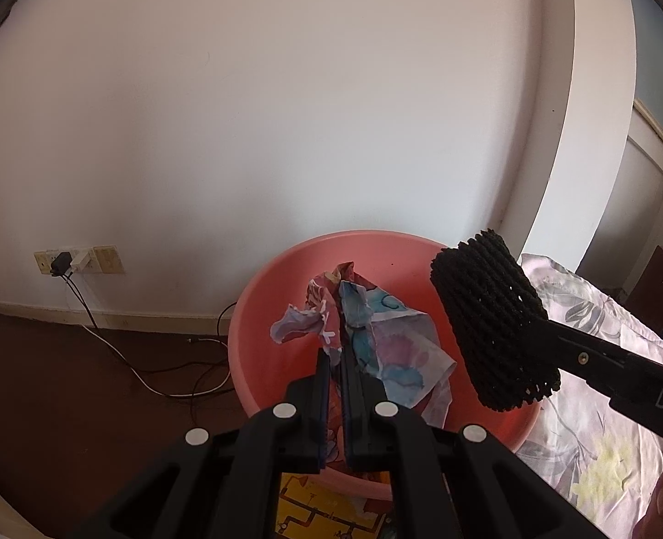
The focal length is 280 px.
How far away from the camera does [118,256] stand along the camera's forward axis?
600 millimetres

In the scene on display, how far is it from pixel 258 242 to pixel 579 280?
61.3 centimetres

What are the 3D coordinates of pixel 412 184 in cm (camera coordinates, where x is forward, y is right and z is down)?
(56.2, 16.9, -18.1)

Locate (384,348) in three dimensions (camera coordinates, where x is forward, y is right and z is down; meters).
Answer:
(0.127, 0.025, 0.037)

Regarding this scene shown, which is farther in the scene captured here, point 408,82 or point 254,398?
point 408,82

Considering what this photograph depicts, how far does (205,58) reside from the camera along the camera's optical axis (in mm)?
371

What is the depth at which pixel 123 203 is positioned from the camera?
52.3 centimetres

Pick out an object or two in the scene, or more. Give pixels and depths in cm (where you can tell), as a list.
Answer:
- dark floor (163, 382): 63.6 cm
- pink floral sheet (586, 433)
- yellow printed box (328, 515): 23.8 cm
- black sleeve (489, 313): 12.6 cm
- pink plastic basin (264, 322)
- crumpled colourful wrapper (384, 341): 12.9 cm

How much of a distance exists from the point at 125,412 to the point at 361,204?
817 millimetres

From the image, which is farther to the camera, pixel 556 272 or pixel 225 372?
pixel 225 372

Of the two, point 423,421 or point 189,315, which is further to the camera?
point 189,315

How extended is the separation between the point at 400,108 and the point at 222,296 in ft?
2.01

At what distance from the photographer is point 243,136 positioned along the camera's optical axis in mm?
480

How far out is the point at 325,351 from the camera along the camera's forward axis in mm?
115

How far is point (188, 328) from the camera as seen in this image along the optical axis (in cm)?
76.0

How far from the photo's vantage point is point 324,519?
9.20 inches

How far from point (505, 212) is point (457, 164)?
0.19 m

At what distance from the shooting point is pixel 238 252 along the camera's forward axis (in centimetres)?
63.6
